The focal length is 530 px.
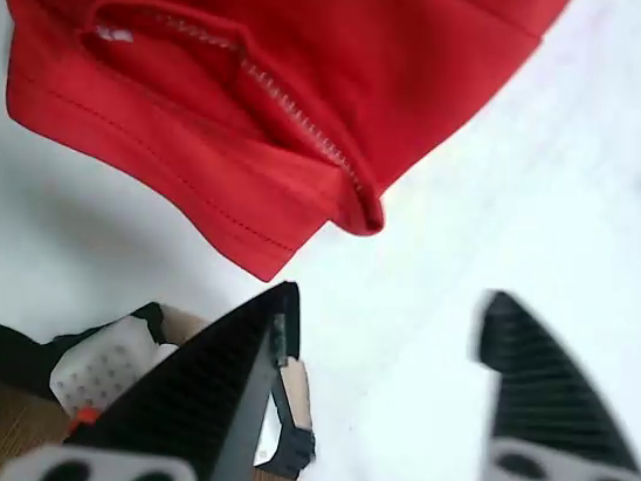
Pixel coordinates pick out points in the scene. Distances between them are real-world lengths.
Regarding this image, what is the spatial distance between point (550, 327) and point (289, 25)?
15.1 centimetres

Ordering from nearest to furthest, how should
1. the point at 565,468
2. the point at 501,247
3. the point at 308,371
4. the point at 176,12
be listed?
the point at 565,468
the point at 176,12
the point at 501,247
the point at 308,371

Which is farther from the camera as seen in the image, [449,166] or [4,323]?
[4,323]

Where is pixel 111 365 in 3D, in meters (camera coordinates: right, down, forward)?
(-0.092, 0.055, 0.236)

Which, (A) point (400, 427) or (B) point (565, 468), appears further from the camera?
(A) point (400, 427)

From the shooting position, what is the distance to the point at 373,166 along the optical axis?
17.3 cm

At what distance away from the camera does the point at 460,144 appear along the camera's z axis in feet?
0.57

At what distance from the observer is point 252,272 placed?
200 millimetres

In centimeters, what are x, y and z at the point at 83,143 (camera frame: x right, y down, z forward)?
(-8.3, -3.4, 18.6)

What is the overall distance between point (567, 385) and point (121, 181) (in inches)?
6.59

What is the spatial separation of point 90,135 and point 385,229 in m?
0.11

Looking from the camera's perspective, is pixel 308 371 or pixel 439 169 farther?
pixel 308 371

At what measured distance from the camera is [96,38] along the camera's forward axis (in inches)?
6.48

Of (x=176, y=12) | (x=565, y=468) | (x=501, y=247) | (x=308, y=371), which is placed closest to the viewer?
(x=565, y=468)

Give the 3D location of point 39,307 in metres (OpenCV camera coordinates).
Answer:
(-0.126, 0.030, 0.240)

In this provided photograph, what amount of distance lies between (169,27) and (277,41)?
0.109 feet

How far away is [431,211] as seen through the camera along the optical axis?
189mm

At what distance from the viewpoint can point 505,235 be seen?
190mm

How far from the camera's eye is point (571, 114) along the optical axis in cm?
16.5

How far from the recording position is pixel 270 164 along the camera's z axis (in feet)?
0.56

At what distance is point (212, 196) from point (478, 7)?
10.3cm

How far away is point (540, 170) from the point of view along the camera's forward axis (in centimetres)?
17.6

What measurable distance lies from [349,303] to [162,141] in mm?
96
